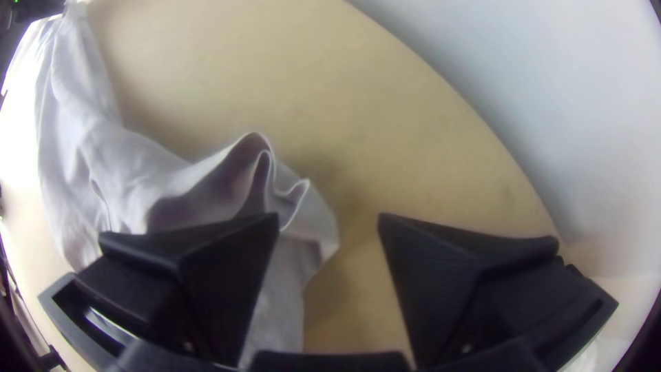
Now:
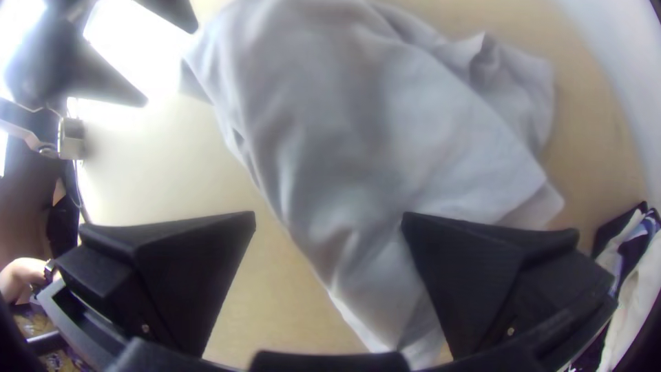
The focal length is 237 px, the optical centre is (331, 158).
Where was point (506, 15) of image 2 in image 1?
[310, 87]
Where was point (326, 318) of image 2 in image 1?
out of view
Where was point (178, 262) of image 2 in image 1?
on the gripper
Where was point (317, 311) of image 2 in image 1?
out of view
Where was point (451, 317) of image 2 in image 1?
on the gripper
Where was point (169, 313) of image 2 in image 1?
on the gripper
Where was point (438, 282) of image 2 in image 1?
on the gripper
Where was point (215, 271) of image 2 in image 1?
on the gripper
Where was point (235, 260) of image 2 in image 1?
on the gripper
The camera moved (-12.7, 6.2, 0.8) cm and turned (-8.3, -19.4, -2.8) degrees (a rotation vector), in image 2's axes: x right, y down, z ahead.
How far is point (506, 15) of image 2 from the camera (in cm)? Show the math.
Match in image 1: (310, 87)
Lens distortion: too large to triangulate
Estimated depth: about 15.1 cm
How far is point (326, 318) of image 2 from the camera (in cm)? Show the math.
Match in image 1: out of view, so can't triangulate
Estimated depth: about 17.6 cm
